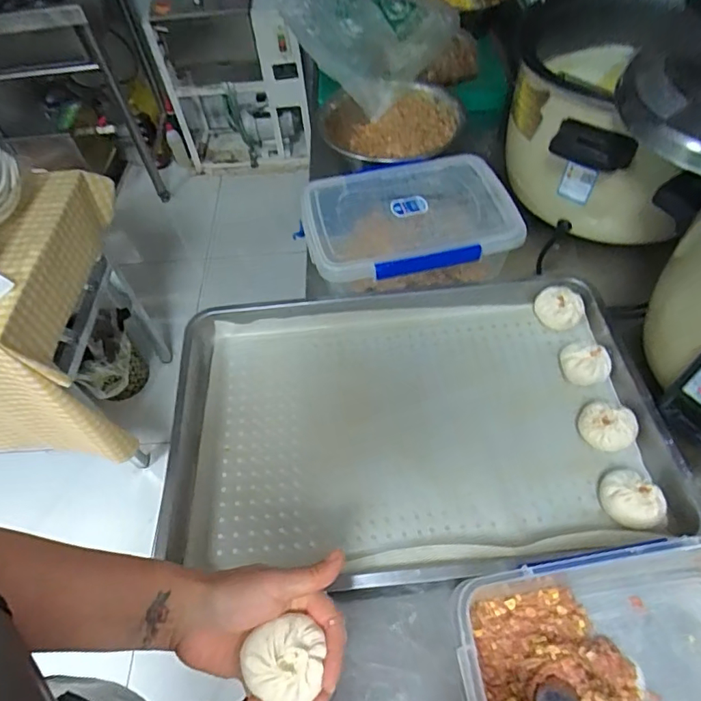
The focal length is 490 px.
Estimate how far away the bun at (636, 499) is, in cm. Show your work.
Edges: (598, 499), (666, 499)
Real size ≈ 7.5 cm
Size in the image = 666 - 598 = 68 px
Distance from the camera = focal length × real size / size in the image = 490 × 7.5 / 68 = 54.0 cm
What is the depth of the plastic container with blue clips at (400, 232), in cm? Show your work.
Edges: (306, 245), (518, 210)
Real size ≈ 33.7 cm
Size in the image = √((518 - 306)² + (245 - 210)²) = 215 px
Distance from the camera = focal length × real size / size in the image = 490 × 33.7 / 215 = 76.8 cm
